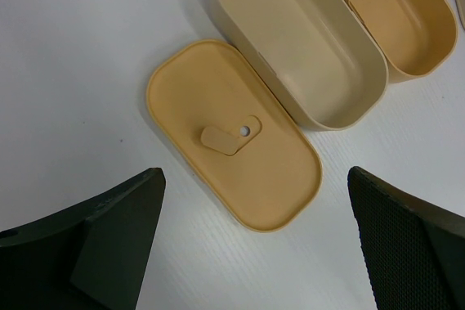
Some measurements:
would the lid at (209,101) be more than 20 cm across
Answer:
No.
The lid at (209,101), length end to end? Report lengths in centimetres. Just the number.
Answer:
19
